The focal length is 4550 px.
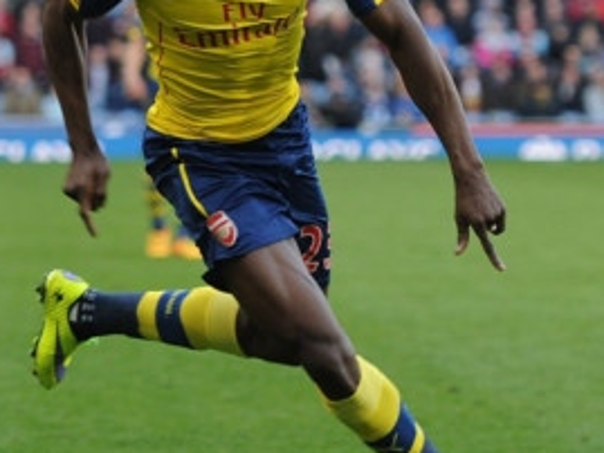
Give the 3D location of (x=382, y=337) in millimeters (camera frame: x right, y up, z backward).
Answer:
(410, -563, -23056)

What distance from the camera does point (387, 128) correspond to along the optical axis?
57159 millimetres

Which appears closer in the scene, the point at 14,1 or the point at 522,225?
the point at 522,225

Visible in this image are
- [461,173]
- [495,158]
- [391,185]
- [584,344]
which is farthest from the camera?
[495,158]

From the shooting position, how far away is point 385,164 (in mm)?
54000

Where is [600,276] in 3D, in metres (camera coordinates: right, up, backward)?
(1.91, -0.32, -29.06)

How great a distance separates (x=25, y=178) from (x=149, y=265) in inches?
764

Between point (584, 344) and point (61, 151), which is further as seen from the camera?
point (61, 151)

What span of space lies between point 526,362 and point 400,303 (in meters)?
4.71

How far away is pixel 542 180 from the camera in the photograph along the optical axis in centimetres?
4810

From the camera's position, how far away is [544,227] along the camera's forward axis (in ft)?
120

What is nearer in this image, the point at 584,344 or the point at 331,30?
the point at 584,344

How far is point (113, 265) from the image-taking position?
29.6 metres

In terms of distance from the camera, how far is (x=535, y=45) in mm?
59895

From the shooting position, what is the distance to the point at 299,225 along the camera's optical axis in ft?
43.9

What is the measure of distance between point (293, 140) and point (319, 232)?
30cm

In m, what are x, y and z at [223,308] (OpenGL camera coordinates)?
(-0.24, -0.25, -13.87)

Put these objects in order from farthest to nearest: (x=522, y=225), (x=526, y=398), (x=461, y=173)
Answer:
(x=522, y=225)
(x=526, y=398)
(x=461, y=173)

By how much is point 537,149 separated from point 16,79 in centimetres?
654

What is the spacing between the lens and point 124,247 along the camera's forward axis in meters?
32.3

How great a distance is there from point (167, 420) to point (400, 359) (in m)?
3.66

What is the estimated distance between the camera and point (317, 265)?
13.5 meters

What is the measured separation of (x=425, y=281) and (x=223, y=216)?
15406mm
